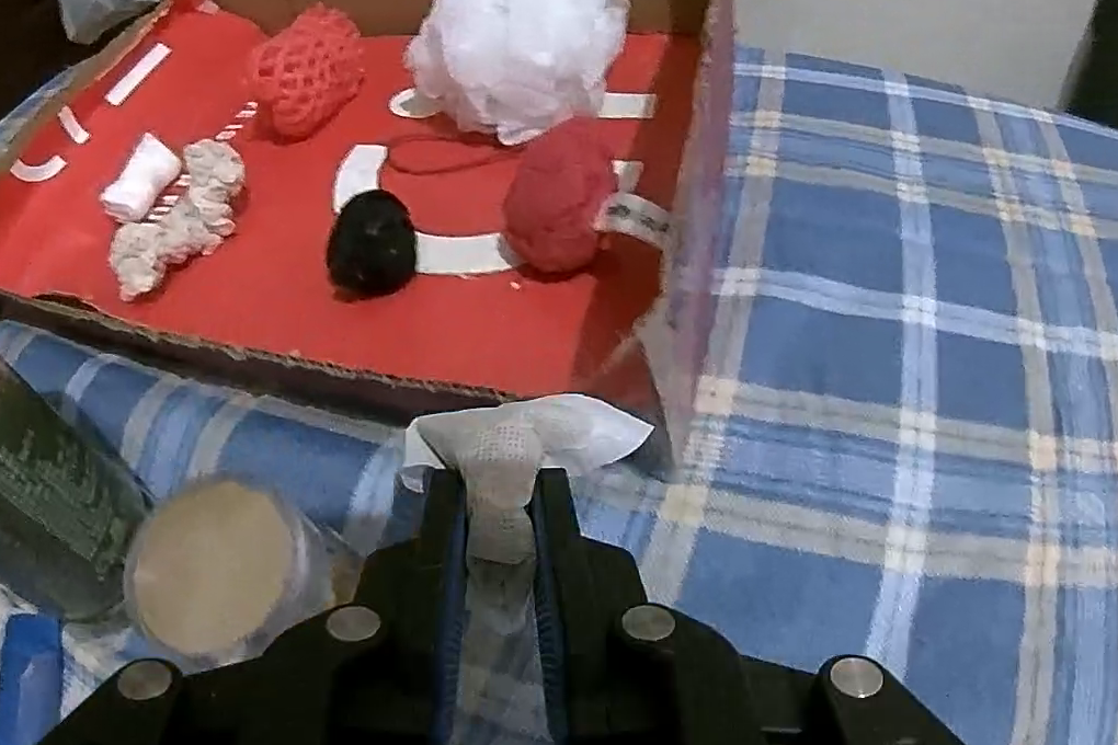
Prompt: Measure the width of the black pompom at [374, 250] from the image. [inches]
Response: Around 1.3 inches across.

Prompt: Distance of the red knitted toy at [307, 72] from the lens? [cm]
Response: Depth: 30.6 centimeters.

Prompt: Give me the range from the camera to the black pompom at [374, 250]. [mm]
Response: Looks like 230 millimeters.

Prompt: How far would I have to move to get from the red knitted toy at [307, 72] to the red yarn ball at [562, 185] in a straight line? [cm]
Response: 16.1 centimeters

